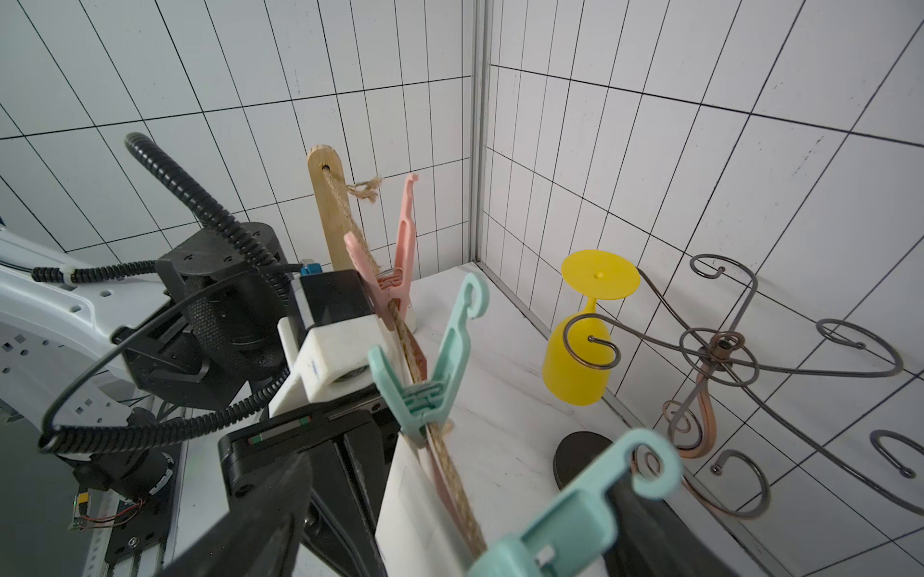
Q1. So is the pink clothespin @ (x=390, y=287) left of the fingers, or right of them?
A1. left

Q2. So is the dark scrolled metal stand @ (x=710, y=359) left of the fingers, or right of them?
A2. right

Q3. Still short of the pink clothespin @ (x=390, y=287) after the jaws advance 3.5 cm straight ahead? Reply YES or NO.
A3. YES

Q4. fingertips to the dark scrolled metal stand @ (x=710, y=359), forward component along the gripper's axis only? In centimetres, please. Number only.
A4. 16

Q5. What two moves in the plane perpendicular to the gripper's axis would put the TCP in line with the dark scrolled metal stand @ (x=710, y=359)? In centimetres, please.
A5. right by 22 / down by 9

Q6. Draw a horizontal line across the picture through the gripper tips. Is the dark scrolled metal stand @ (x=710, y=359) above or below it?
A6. above

